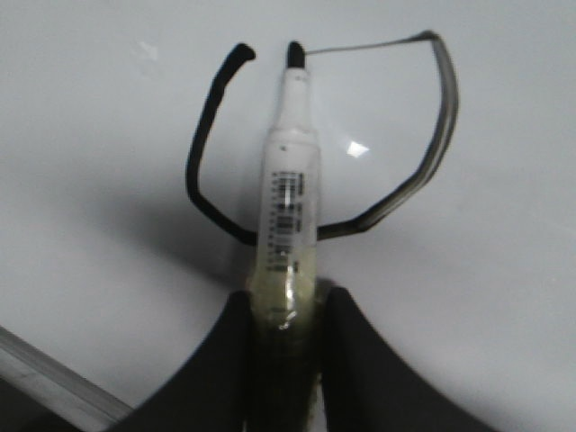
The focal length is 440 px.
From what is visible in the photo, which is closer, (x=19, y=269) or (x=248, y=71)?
(x=248, y=71)

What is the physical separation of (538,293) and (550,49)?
0.197ft

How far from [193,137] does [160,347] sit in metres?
0.08

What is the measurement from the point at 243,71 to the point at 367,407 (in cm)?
8.7

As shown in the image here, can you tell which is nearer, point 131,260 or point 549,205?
point 549,205

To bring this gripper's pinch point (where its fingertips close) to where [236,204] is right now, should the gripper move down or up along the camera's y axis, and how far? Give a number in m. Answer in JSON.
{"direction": "up", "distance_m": 0.032}

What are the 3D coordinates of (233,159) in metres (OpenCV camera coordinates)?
(-0.017, -0.013, 0.126)

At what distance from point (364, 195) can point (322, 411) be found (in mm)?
57

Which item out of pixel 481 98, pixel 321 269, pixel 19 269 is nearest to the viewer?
pixel 481 98

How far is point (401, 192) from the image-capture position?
0.12 m

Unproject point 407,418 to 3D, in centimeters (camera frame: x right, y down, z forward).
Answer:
(1.6, 3.0, 6.3)

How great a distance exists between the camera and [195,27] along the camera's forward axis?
0.12m

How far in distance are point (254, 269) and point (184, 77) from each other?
2.24 inches

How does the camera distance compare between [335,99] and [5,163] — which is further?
[5,163]

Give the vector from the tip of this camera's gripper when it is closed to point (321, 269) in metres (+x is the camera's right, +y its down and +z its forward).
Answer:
(0.008, -0.013, 0.012)

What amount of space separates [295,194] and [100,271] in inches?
3.36

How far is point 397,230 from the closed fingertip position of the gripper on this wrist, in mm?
38

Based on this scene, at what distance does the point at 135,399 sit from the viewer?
0.537 ft

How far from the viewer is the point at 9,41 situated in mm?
134

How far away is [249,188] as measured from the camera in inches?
5.03

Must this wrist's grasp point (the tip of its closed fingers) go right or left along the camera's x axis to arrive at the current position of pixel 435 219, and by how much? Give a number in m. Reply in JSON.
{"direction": "right", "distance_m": 0.037}

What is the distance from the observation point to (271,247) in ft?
0.33

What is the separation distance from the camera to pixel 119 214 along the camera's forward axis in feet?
0.47

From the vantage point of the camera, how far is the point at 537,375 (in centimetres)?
12.2

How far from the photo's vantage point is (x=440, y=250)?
0.12 metres

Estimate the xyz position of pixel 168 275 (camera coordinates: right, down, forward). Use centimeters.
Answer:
(-4.0, 2.3, 14.4)

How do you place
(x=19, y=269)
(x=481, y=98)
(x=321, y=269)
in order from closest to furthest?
1. (x=481, y=98)
2. (x=321, y=269)
3. (x=19, y=269)
